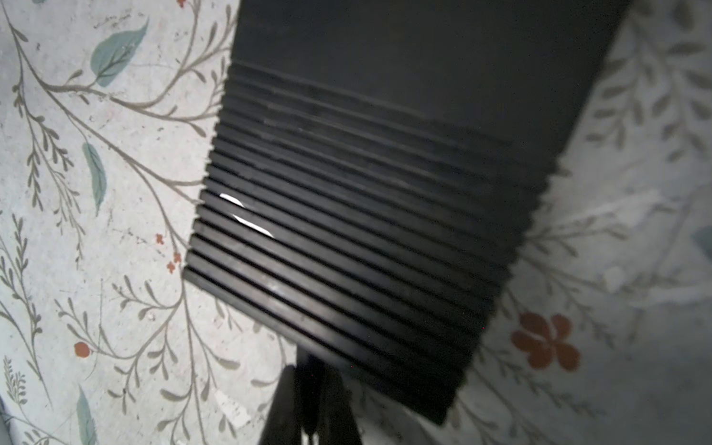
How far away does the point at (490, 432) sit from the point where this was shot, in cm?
about 9.3 centimeters
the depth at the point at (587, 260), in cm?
about 8.0 centimeters
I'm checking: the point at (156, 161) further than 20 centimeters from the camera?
no
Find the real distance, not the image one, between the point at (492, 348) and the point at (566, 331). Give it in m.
about 0.017 meters
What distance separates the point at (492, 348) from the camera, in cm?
about 8.9 centimeters
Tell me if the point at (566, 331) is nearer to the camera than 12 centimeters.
yes
